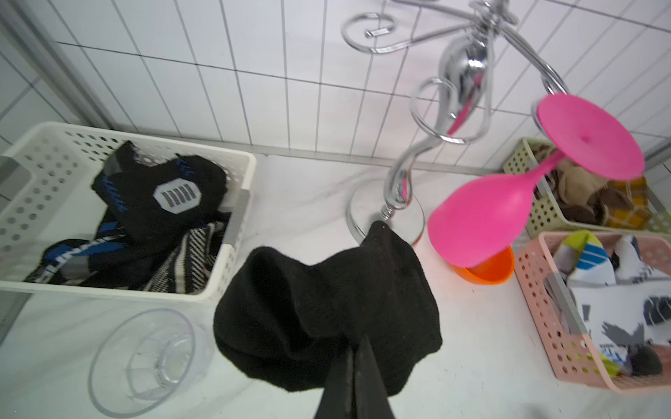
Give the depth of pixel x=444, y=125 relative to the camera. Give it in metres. I'd estimate 0.251 m.
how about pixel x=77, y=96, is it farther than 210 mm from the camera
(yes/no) Yes
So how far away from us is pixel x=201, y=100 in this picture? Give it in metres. About 0.425 m.
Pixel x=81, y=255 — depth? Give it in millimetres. It's 281 mm away.
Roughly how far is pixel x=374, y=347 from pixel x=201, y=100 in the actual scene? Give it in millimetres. It comes to 497 mm.
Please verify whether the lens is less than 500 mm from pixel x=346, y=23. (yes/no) Yes
